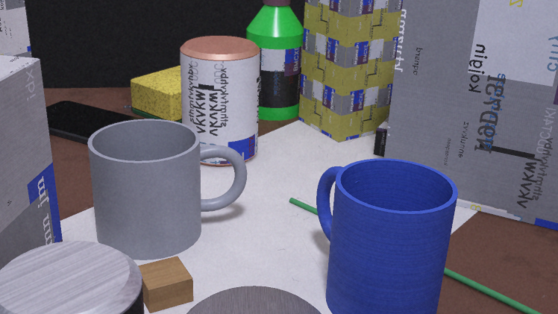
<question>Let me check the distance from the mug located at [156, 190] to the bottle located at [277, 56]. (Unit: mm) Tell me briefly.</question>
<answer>Best guess: 296 mm.</answer>
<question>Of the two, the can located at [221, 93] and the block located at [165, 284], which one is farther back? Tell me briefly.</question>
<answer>The can, by depth.</answer>
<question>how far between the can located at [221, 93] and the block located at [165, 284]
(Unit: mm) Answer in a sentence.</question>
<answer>I'd say 218 mm.</answer>
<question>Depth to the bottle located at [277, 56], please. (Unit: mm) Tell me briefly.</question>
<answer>690 mm, roughly.</answer>
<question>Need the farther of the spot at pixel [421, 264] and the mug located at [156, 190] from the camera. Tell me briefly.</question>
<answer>The mug located at [156, 190], by depth.</answer>
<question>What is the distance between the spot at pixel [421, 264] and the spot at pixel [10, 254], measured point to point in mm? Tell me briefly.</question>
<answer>About 228 mm.</answer>
